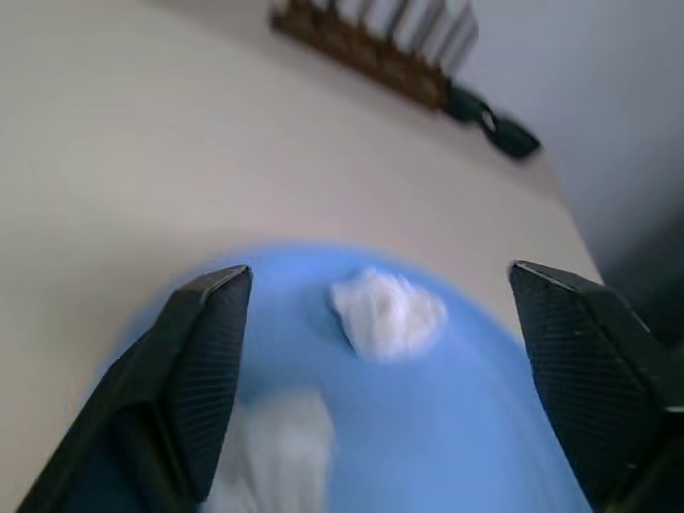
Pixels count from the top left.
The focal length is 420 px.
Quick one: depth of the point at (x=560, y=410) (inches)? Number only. 3.1
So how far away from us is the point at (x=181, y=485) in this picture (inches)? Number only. 2.5
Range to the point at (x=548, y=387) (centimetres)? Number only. 8.4
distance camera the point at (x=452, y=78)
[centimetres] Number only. 60.5
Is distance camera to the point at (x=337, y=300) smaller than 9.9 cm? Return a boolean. False
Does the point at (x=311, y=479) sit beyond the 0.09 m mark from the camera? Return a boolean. True
